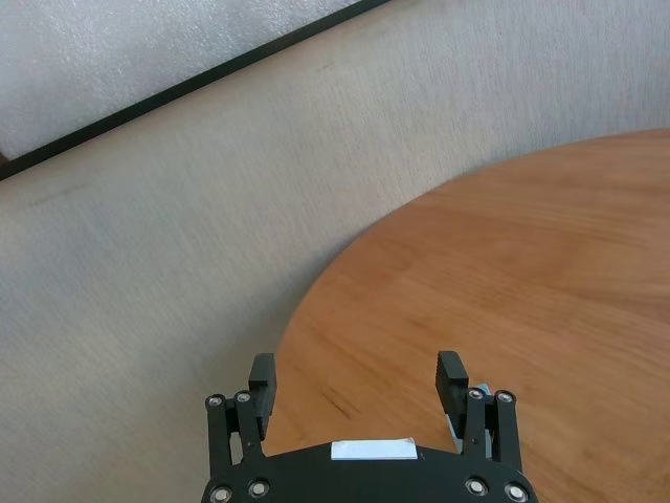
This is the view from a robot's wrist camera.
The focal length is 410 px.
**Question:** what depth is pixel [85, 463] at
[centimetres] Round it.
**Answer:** Roughly 54 centimetres

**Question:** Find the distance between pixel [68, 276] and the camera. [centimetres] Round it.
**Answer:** Roughly 45 centimetres

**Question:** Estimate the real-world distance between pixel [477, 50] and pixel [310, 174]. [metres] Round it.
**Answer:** Roughly 0.27 metres

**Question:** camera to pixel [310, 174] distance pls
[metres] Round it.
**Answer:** Roughly 0.50 metres

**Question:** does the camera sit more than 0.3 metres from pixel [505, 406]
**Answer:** No

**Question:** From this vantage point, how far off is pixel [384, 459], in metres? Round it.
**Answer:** Roughly 0.10 metres

